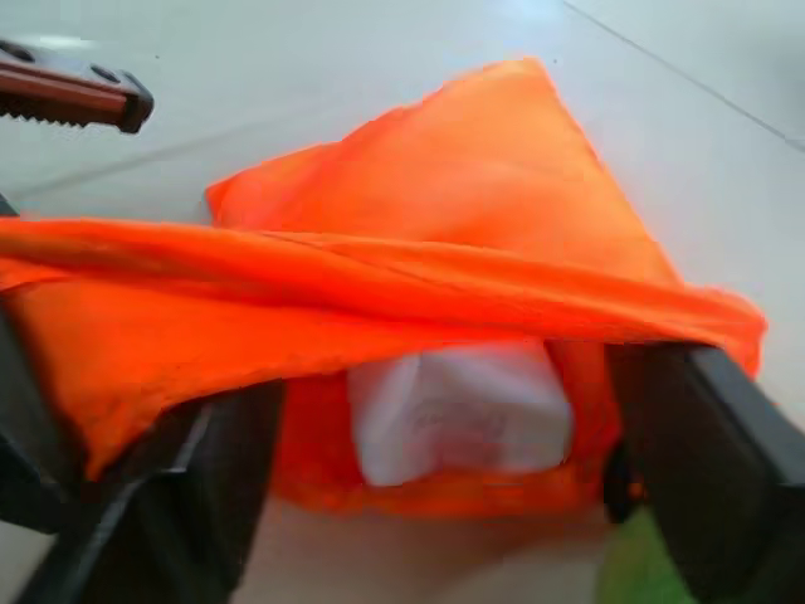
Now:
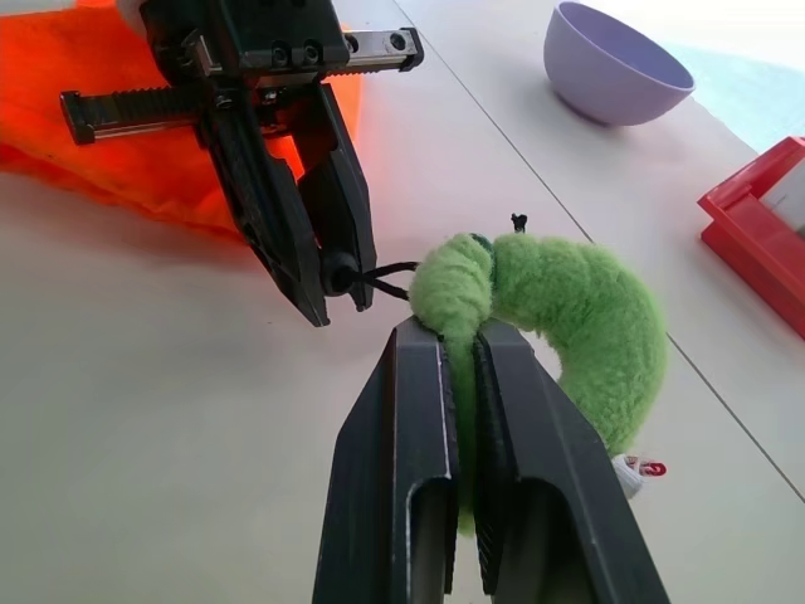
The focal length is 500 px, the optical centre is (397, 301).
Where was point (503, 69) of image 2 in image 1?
out of view
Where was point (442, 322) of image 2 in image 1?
moved
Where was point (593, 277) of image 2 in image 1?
moved
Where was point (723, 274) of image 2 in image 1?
out of view
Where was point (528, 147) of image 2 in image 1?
out of view
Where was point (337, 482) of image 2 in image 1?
on the gripper
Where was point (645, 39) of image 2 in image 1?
out of view
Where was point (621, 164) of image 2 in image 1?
out of view
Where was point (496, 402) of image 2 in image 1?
on the gripper
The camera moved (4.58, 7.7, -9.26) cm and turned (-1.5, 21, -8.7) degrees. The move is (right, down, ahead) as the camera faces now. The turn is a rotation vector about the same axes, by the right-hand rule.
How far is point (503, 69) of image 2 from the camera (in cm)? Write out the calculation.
Same point in image 1: out of view, so can't triangulate
Depth ≈ 43.0 cm
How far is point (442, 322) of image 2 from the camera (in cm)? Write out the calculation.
Same point in image 1: it moved, so can't triangulate
Depth ≈ 8.3 cm
